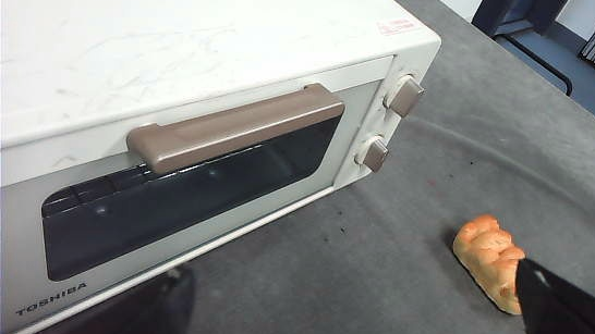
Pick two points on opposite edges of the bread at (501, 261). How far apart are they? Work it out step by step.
Physical size: about 5.8 cm
Edges: (475, 282), (519, 248)
Apparent size = sqrt((519 - 475)^2 + (282 - 248)^2) = 56 px
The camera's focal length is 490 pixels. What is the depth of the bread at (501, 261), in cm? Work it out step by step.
Distance = focal length * physical size / apparent size = 490 * 5.8 / 56 = 50.8 cm
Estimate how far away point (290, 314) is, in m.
0.422
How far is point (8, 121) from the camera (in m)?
0.215
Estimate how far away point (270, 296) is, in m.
0.428
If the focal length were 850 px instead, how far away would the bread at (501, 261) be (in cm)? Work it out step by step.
Distance = focal length * physical size / apparent size = 850 * 5.8 / 56 = 88.0 cm
